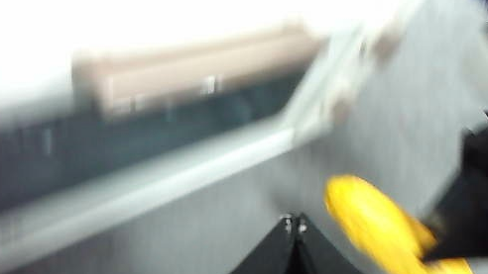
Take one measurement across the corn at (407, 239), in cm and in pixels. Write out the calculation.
True span ≈ 3.8 cm
Endpoints: (382, 268), (421, 224)
Apparent span = √((421 - 382)² + (268 - 224)²) = 59 px
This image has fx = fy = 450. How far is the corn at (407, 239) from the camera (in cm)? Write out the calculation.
Depth = focal length · true span / apparent span = 450 · 3.8 / 59 = 29.0 cm
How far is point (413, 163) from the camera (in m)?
0.537
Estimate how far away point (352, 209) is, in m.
0.297
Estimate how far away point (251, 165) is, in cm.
44.0
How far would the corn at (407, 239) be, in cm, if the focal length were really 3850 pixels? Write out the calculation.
Depth = focal length · true span / apparent span = 3850 · 3.8 / 59 = 248.0 cm
